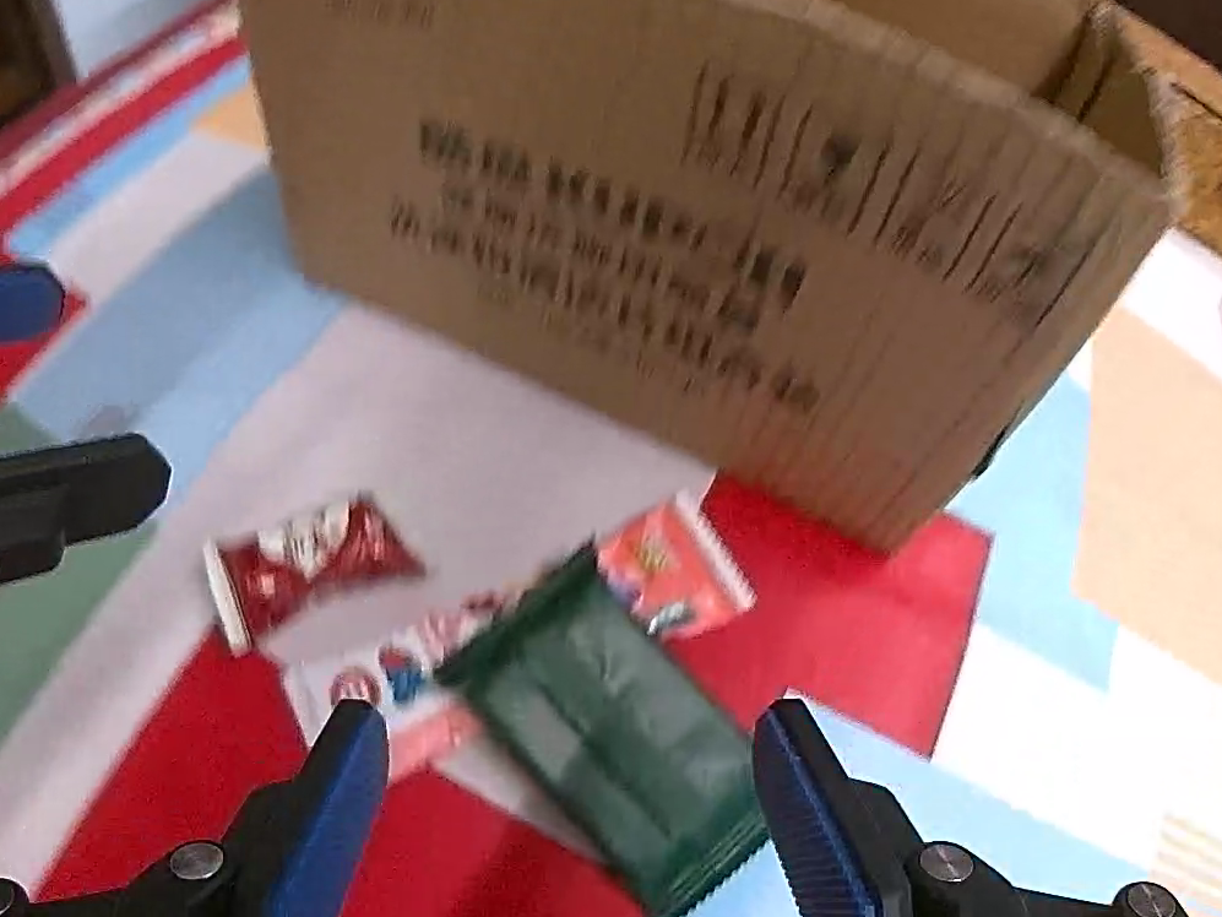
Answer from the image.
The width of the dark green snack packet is 4.5 centimeters.
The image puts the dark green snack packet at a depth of 17.9 centimeters.
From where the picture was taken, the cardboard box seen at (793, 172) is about 13.3 centimeters away.
